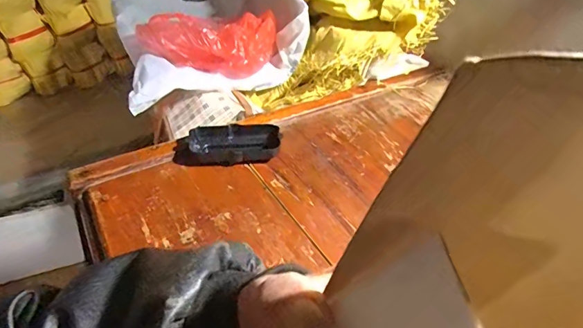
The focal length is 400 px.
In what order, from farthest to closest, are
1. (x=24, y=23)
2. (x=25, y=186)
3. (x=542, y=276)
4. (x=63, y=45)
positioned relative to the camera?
(x=63, y=45)
(x=24, y=23)
(x=25, y=186)
(x=542, y=276)

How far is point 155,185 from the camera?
43.9cm

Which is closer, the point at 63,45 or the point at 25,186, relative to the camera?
the point at 25,186

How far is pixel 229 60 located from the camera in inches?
23.94

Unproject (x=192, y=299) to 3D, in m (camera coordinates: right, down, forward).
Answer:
(-0.052, 0.071, 0.208)

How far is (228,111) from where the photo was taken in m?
0.605

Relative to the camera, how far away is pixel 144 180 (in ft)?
1.463

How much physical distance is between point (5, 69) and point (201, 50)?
84.9 cm

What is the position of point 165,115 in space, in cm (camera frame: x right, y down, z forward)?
(-20.6, -7.8, 64.3)

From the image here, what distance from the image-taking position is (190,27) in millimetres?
585

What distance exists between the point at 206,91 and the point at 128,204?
25.6 cm

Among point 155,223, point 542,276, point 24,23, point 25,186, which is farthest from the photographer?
point 24,23

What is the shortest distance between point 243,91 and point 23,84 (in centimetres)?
85.1

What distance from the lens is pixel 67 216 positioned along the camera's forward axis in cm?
113.5

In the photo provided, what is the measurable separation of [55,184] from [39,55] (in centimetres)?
44.5

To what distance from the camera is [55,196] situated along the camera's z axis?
107.4 cm

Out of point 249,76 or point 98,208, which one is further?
point 249,76

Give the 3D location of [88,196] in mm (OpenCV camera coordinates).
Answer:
(-221, 36, 430)

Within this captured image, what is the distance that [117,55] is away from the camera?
4.120 ft

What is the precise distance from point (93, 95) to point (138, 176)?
96.8 centimetres

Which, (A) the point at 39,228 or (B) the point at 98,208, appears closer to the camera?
(B) the point at 98,208

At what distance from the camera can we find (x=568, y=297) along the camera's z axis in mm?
137

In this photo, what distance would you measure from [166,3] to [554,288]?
97.2 cm
